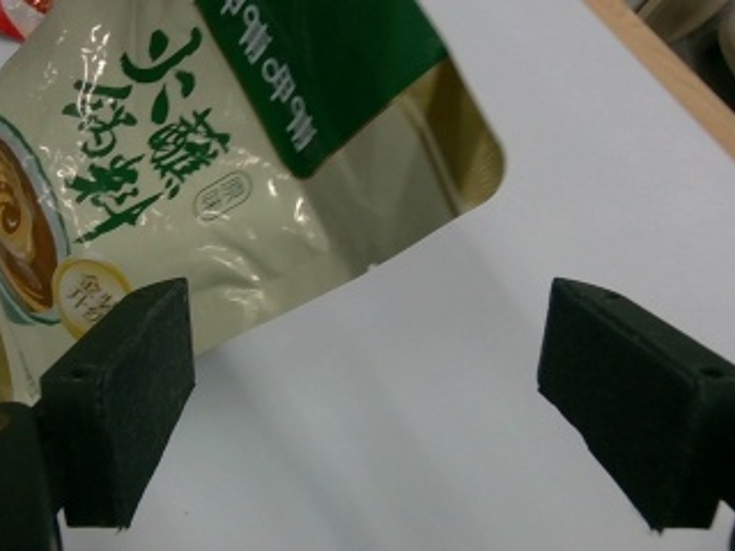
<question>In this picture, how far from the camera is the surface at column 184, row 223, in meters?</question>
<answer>0.133 m.</answer>
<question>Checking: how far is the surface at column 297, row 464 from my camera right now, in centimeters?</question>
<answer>18.1 cm.</answer>
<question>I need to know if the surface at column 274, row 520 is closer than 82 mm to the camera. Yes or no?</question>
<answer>No.</answer>
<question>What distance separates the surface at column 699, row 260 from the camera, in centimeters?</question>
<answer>30.0 cm.</answer>
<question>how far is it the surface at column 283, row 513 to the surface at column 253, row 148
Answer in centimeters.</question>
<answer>12.5 cm.</answer>
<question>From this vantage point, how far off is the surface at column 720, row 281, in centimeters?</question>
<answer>29.8 cm.</answer>
